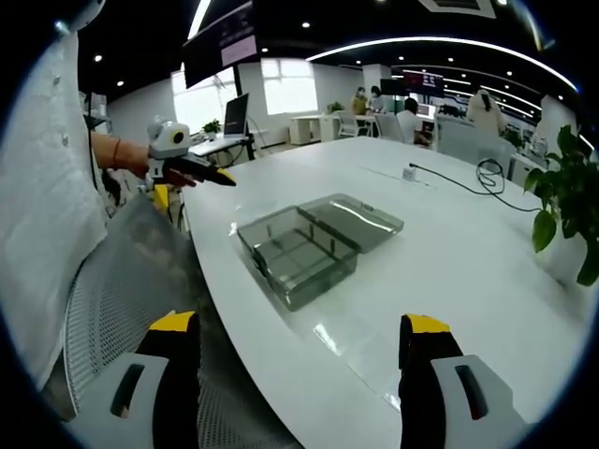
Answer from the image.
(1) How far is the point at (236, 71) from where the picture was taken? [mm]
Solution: ~826 millimetres
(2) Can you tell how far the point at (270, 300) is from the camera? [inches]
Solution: ~9.8 inches
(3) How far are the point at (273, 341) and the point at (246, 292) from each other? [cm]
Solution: ~8.9 centimetres
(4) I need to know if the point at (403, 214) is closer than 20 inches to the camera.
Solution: yep
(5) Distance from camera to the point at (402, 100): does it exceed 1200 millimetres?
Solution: yep
